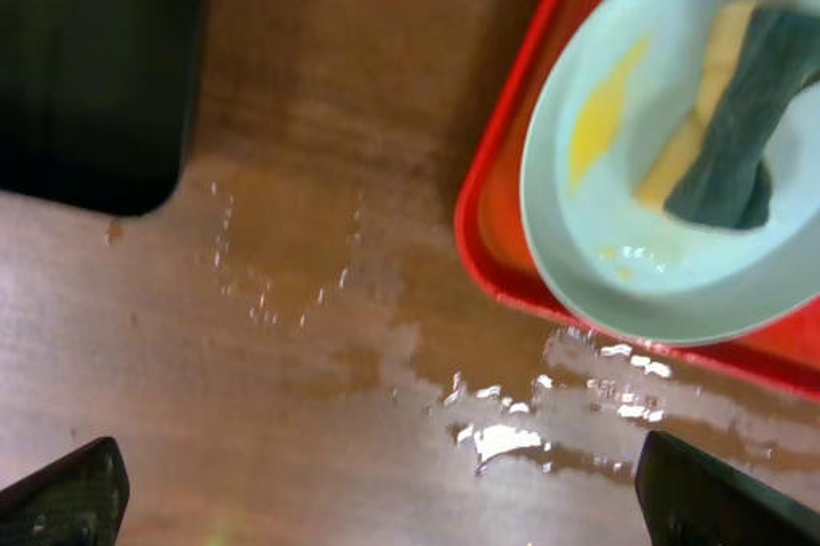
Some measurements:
- Which one, up or down in the camera frame, makes the tool point straight at the sponge at 745,109?
- Up
- Which is nearer to the fingers' tips: the red tray at 502,218 or the plate at 673,264?
- The red tray
- Identify whether the sponge at 745,109 is left or right of the gripper in the image.
- Right
- With 70 mm more along my pointing direction, would I still be short of the sponge at 745,109?
- Yes
